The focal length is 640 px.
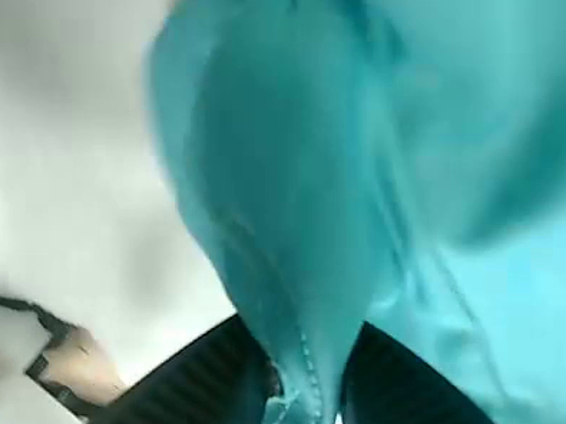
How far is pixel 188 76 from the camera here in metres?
0.126

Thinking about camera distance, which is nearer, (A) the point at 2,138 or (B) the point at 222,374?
(B) the point at 222,374

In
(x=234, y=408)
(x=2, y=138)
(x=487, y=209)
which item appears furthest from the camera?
(x=2, y=138)

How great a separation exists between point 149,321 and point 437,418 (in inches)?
4.13

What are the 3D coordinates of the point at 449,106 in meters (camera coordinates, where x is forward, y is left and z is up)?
(0.116, -0.030, 0.019)

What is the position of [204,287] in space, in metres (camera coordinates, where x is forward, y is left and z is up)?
(0.167, 0.020, -0.019)

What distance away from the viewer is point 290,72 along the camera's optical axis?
11.7 cm

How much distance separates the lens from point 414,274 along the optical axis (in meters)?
0.135

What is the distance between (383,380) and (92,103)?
0.087 m

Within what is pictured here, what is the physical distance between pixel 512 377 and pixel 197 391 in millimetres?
79

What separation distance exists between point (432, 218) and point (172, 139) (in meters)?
0.056

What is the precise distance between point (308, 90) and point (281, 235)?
0.030 metres

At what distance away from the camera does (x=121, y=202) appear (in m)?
0.159

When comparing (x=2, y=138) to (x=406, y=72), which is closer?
(x=406, y=72)

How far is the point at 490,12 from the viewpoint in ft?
0.345

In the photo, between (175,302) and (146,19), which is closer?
(146,19)

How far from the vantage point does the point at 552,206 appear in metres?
0.118

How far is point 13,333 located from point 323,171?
0.380 feet

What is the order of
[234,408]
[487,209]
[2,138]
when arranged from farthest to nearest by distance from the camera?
1. [2,138]
2. [487,209]
3. [234,408]

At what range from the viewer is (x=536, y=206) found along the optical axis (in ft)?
0.390

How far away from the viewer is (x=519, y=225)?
0.121 metres

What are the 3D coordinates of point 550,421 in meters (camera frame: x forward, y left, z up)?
(0.149, -0.064, -0.050)

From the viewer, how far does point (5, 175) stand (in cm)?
16.6
